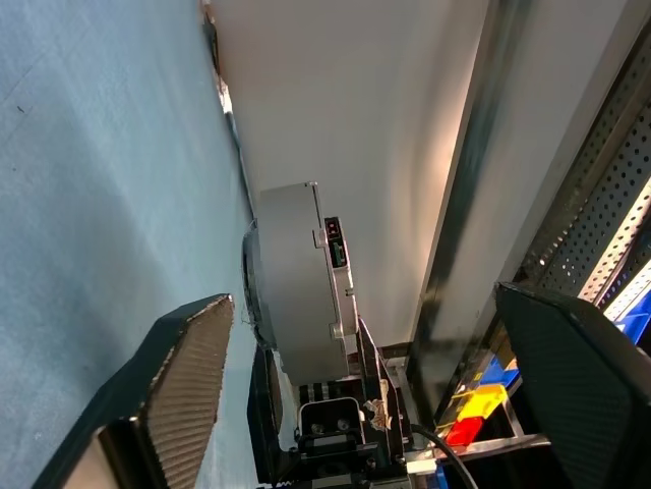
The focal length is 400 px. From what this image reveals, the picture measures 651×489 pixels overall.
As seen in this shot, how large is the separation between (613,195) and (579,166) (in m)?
0.07

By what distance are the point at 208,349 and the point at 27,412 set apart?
0.282ft

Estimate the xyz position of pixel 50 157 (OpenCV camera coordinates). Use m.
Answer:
(-0.110, -0.036, 0.155)

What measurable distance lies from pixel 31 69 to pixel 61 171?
0.04 metres

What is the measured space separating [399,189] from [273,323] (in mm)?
774

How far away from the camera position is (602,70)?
529mm

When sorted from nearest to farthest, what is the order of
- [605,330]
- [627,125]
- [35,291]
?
1. [605,330]
2. [35,291]
3. [627,125]

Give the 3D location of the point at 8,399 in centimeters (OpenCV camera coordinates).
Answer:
(-9.7, 4.6, 11.9)

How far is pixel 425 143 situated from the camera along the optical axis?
81.5 cm

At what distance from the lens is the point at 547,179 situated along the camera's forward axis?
68.7 centimetres

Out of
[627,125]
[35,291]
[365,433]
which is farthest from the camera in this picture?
[627,125]

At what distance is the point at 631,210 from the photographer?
1.927 feet

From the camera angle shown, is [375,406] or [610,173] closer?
[375,406]

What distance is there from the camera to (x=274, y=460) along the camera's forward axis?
0.17 meters

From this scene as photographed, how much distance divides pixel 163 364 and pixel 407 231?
890mm

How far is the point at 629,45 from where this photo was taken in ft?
1.59

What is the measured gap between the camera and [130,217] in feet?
0.76

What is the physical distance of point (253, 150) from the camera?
2.515 ft

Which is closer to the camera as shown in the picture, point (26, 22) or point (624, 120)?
point (26, 22)

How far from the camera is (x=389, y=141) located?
2.639 feet

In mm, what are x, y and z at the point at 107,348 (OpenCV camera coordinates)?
(-100, 45, 178)

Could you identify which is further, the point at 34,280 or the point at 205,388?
the point at 34,280
